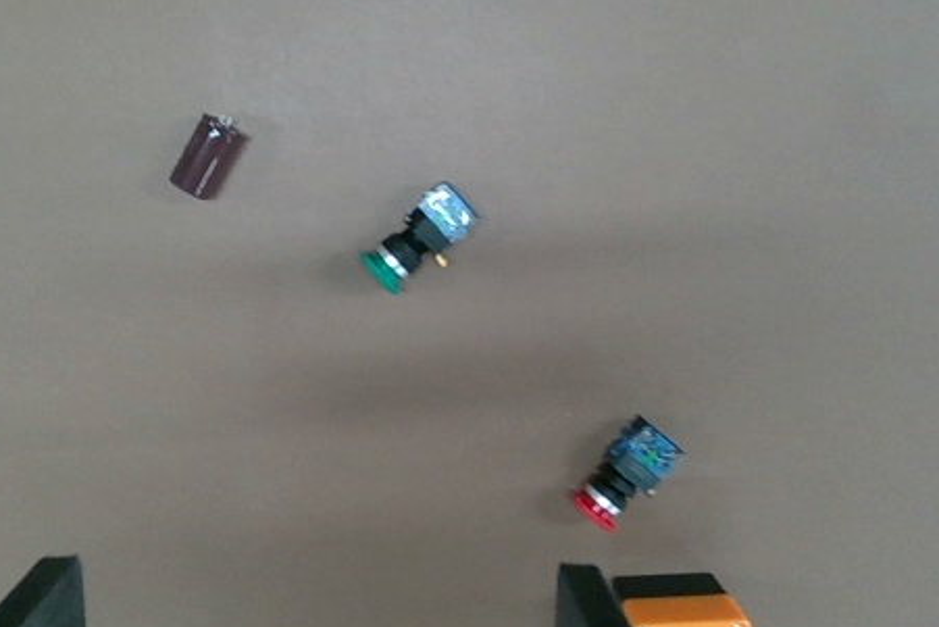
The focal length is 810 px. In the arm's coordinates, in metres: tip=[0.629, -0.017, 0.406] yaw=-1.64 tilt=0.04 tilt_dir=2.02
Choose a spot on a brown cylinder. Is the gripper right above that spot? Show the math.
Brown cylinder: pixel (215, 146)
Where the gripper would land: (379, 292)
Error right in the picture ≈ -0.106 m
Error up in the picture ≈ 0.101 m
Picture right, in the arm's axes = (cos(yaw), sin(yaw)) = (cos(-1.64), sin(-1.64)) = (-0.069, -0.998)
Picture up, in the arm's axes = (-sin(yaw), cos(yaw)) = (0.998, -0.069)
Move = error right × picture right + error up × picture up = -0.106 × (-0.069, -0.998) + 0.101 × (0.998, -0.069) = (0.108, 0.099) m
Goal = tip + move = (0.629, -0.017) + (0.108, 0.099) = (0.737, 0.082) m
Distance to move = √(0.108² + 0.099²) = 0.147 m
Lined up (within 0.02 m)? 0.147 ≥ 0.02, so no
